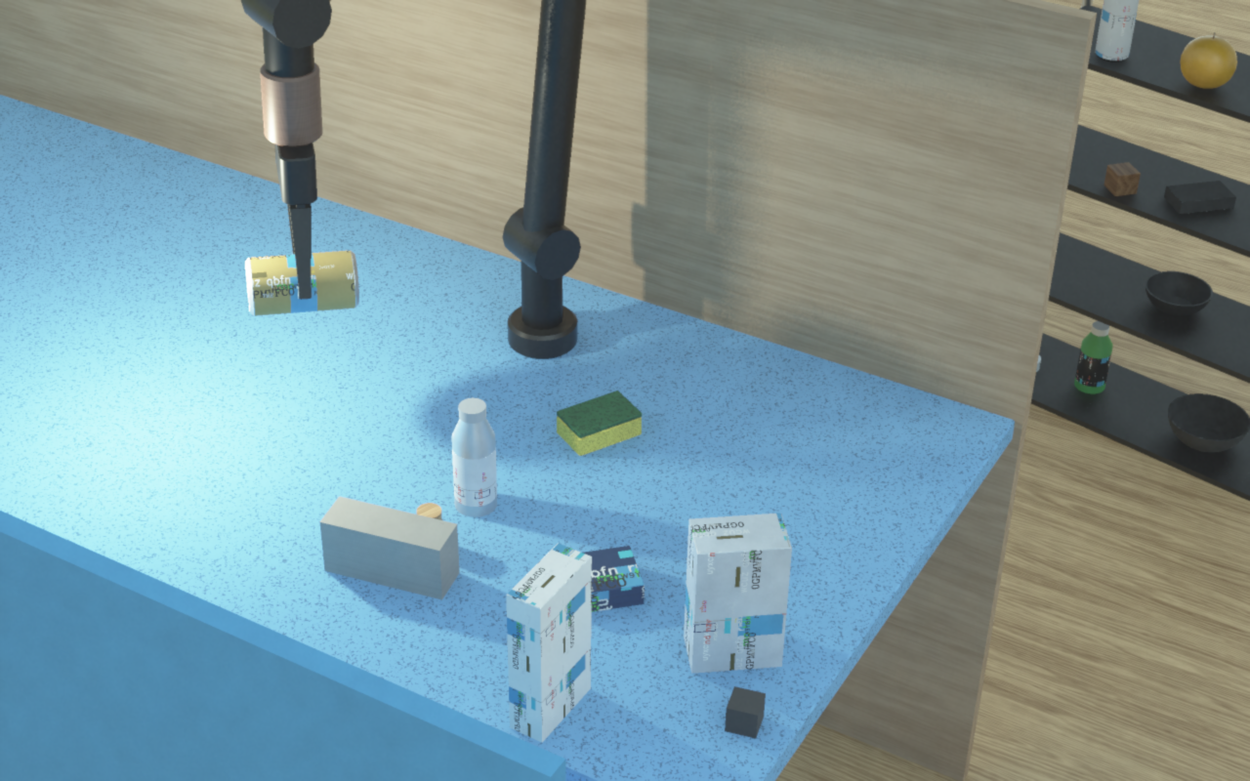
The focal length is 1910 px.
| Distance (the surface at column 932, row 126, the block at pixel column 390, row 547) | 77 cm |
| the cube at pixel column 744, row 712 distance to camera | 185 cm |
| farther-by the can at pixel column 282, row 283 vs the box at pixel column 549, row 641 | 33 cm |
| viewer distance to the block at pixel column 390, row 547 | 201 cm |
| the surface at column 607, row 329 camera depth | 246 cm |
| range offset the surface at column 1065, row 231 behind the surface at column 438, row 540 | 191 cm |
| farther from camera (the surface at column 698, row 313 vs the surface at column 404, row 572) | The surface at column 698, row 313 |
